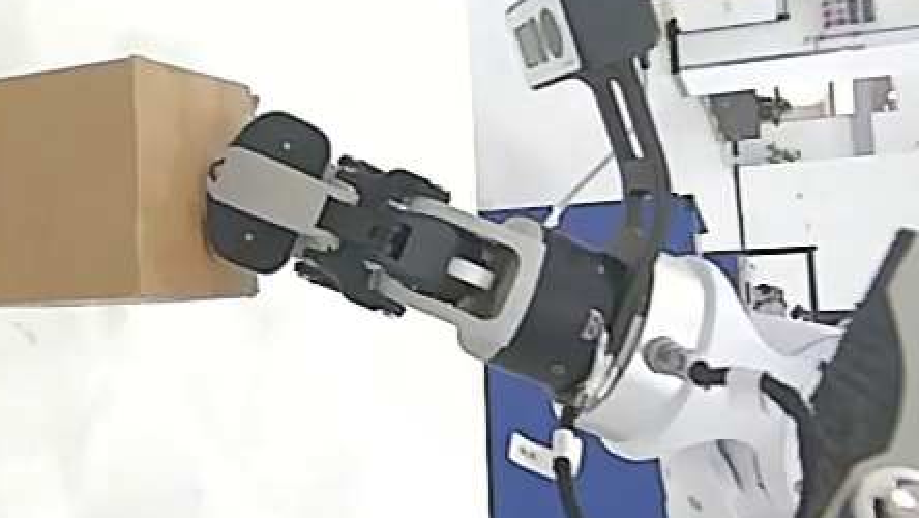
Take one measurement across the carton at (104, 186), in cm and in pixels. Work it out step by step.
True size ≈ 8.0 cm
Endpoints: (102, 63), (106, 303)
Size in pixels = √((106 - 102)² + (303 - 63)²) = 240 px
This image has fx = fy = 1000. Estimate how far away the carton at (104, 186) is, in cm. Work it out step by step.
Distance = focal length · true size / size in pixels = 1000 · 8.0 / 240 = 33.3 cm
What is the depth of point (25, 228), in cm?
33.9
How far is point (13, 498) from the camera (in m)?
0.368
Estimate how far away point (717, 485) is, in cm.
35.9
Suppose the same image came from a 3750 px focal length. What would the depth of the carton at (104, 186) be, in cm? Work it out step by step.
Distance = focal length · true size / size in pixels = 3750 · 8.0 / 240 = 125.0 cm
